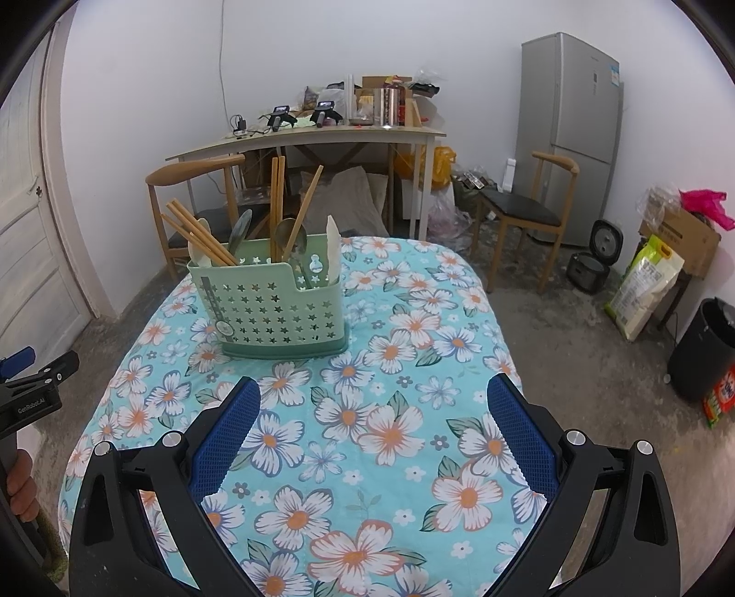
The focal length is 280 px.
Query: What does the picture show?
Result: A two-jawed gripper in front of a green basket of utensils on a flower-patterned tablecloth, in a room with chairs, a desk and a fridge.
Query: Report the depth value at the long desk near (321, 136).
Result: 0.892 meters.
Query: Report the point-to-point distance between the caddy near (271, 308) and pixel (257, 106).
Result: 2.388 meters.
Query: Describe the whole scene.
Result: A black gripper with blue pads reaches over a table covered in a blue floral cloth, where a green basket holds chopsticks, spoons and other utensils. Behind it are wooden chairs, a cluttered desk and a grey fridge against white walls. A black bin, a cardboard box and bags are on the right, and a hand holding another device is at the left edge.
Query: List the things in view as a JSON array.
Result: ["gripper", "floral tablecloth", "green utensil basket", "chopsticks", "spoons", "wooden chairs", "desk", "grey fridge", "black bin", "cardboard box", "plastic bags", "door", "hand"]
